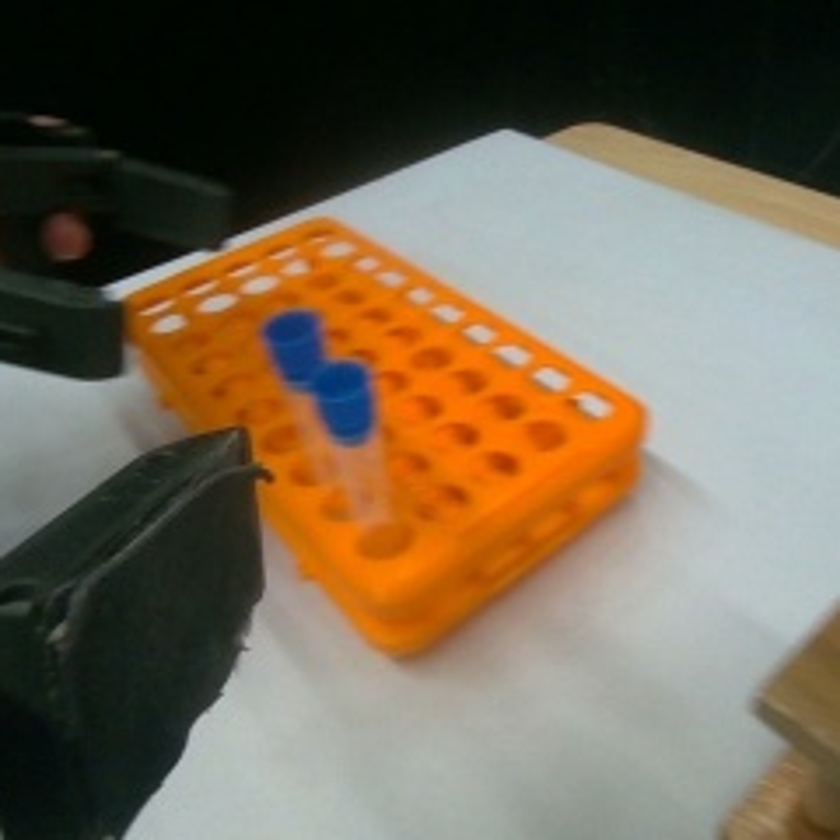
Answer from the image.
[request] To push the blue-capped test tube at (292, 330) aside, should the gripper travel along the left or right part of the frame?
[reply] left
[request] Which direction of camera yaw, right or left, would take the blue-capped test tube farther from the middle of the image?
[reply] right
